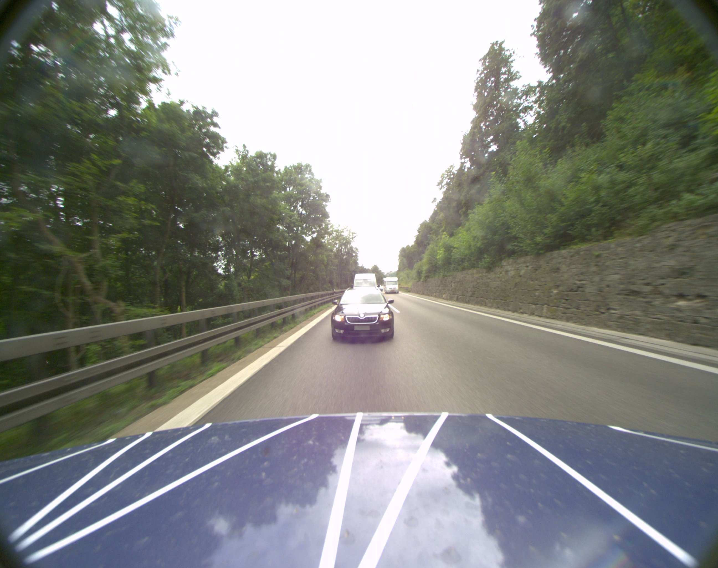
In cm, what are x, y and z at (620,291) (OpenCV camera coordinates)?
(709, 11, 688)

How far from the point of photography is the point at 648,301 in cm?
619

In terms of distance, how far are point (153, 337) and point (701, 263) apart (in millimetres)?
10541

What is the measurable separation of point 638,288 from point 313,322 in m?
10.8

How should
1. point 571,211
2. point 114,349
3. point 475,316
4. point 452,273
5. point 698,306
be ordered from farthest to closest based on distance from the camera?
point 452,273
point 475,316
point 571,211
point 698,306
point 114,349

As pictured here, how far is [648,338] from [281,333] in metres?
10.2

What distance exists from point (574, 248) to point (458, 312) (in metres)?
6.00

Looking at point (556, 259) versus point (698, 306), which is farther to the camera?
point (556, 259)

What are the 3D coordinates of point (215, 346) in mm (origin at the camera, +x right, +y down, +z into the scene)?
(-2927, 1205, 5106)

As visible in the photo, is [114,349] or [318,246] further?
[318,246]

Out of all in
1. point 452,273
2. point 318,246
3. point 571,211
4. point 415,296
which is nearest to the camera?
point 571,211

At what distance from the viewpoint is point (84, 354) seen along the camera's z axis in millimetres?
2963

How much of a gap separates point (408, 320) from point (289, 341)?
5576mm

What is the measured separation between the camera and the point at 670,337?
18.4 ft

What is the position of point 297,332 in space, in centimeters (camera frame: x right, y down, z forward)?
(-227, 167, 915)

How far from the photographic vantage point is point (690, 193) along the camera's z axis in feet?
19.9

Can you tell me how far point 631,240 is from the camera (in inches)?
280

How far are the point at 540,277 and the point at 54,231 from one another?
51.5 feet

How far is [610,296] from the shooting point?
7.15 metres

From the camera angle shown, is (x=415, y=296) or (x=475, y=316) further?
(x=415, y=296)

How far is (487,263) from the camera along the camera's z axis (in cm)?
1428

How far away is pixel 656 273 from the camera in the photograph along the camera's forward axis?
6135mm

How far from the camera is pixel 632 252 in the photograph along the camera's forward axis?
681 centimetres
